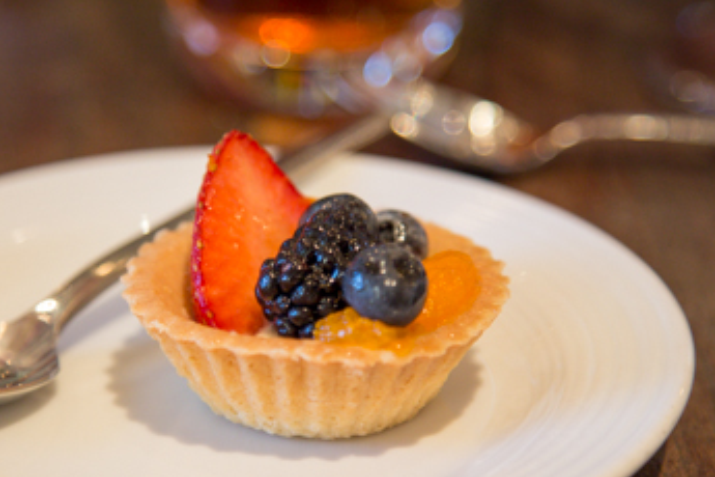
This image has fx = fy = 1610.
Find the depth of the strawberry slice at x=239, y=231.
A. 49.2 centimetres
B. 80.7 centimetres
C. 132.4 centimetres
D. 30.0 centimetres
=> D.
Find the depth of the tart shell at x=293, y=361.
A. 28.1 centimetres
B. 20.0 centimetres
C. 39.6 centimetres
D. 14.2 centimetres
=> A.
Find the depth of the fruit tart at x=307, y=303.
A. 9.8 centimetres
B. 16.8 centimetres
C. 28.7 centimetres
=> C.
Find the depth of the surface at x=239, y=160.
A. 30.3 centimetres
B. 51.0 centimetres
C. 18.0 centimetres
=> A.
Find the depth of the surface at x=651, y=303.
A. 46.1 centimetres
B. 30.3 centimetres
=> B.
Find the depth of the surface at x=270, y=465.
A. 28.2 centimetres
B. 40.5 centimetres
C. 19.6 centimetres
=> A.
